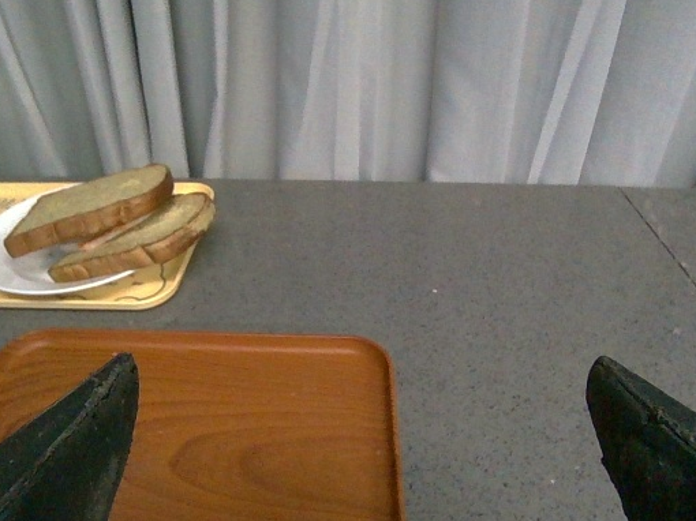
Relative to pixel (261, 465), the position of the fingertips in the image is higher.
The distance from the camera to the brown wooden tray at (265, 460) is 35.3 cm.
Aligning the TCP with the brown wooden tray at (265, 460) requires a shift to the left.
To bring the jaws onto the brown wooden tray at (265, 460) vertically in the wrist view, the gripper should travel 22.7 cm down.
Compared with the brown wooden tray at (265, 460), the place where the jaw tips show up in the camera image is higher.
